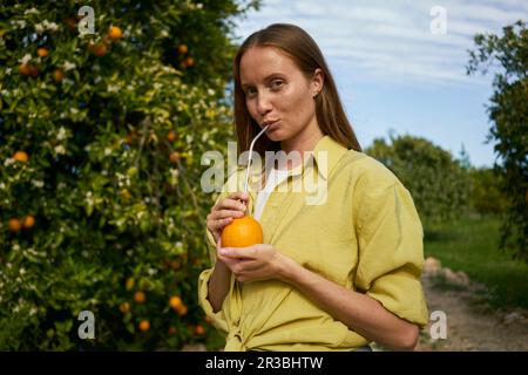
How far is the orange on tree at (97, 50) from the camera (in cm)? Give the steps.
Edge pixels: (89, 48), (107, 48)
True size ≈ 9.7 cm
Apparent size = 107 − 89 = 18 px
Focal length ≈ 700 px
Distance from the camera = focal length × true size ÷ apparent size = 700 × 9.7 ÷ 18 = 377.2 cm
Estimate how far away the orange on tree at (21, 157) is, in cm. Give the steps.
Edge pixels: (12, 156), (28, 156)
True size ≈ 8.0 cm
Apparent size = 28 − 12 = 16 px
Distance from the camera = focal length × true size ÷ apparent size = 700 × 8.0 ÷ 16 = 350.0 cm
